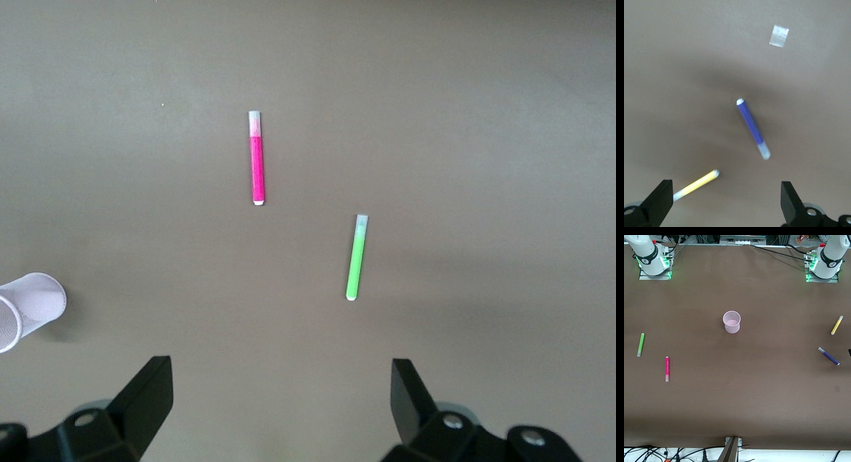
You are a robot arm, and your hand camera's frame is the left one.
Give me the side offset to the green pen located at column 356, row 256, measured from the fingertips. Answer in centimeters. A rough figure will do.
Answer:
8 right
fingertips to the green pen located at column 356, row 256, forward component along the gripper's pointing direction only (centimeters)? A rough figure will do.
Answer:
39
